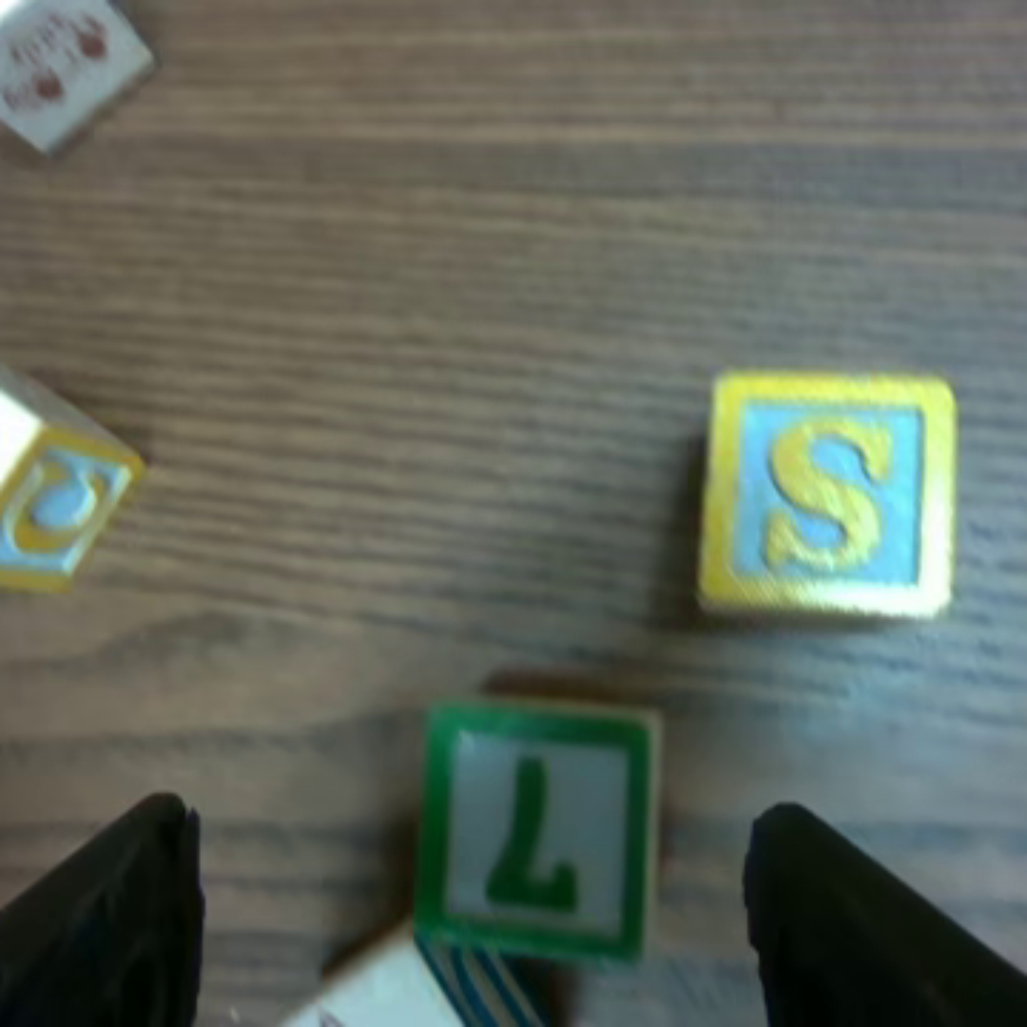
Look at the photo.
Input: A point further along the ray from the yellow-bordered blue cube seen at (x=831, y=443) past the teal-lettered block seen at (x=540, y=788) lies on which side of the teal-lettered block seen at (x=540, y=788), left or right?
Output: Left
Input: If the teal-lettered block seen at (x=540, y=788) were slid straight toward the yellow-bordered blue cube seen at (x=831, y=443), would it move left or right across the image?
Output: Right
